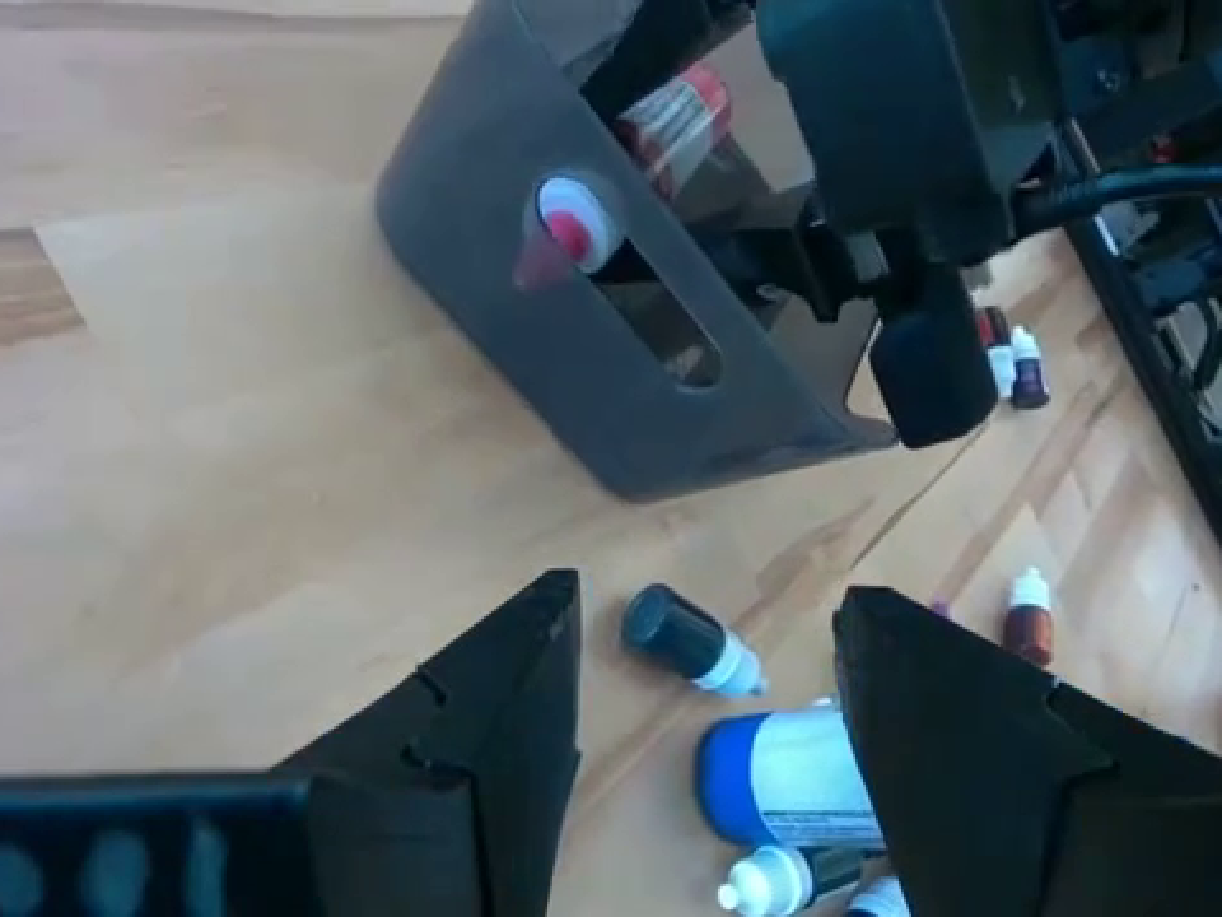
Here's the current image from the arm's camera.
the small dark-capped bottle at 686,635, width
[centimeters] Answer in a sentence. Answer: The small dark-capped bottle at 686,635 has a width of 1.9 cm.
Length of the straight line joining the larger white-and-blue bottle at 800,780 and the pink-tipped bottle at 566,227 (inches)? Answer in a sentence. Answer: From the larger white-and-blue bottle at 800,780 to the pink-tipped bottle at 566,227 it is 5.6 in.
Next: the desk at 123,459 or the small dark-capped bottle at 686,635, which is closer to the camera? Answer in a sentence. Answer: From the camera's viewpoint, the closer of the desk at 123,459 and the small dark-capped bottle at 686,635 is the desk.
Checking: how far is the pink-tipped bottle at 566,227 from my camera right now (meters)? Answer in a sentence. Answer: The pink-tipped bottle at 566,227 has a depth from the camera of 0.178 m.
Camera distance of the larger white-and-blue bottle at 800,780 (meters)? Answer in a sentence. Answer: The larger white-and-blue bottle at 800,780 sits 0.204 m from the camera.
